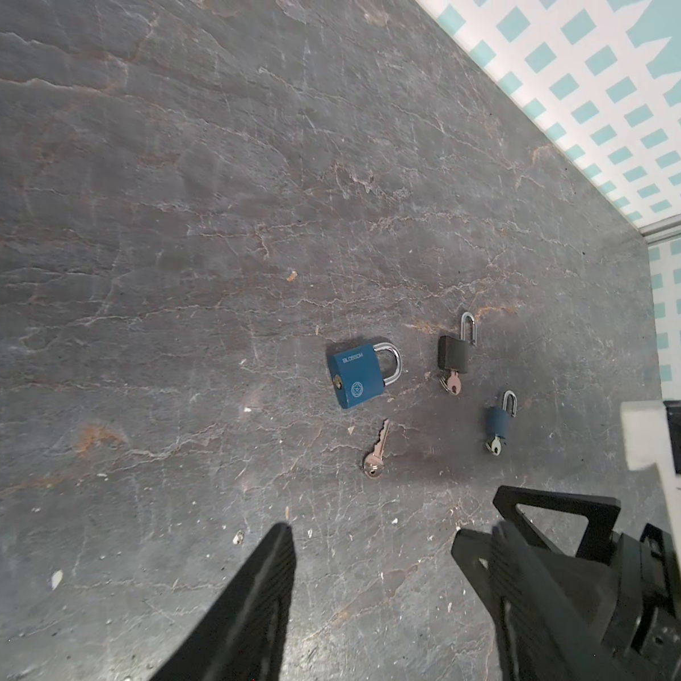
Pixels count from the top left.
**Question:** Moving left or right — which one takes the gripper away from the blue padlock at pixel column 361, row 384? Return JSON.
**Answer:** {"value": "right"}

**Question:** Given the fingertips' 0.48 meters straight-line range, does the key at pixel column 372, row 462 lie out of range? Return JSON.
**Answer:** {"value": false}

